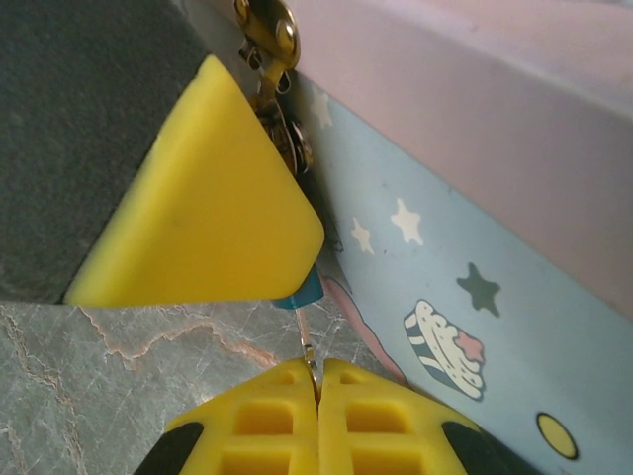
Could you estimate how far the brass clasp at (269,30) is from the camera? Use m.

0.063 m

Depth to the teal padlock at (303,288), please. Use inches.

3.1 in

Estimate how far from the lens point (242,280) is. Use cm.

6.3 cm

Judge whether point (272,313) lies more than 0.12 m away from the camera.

Yes

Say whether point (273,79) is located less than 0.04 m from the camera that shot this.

No

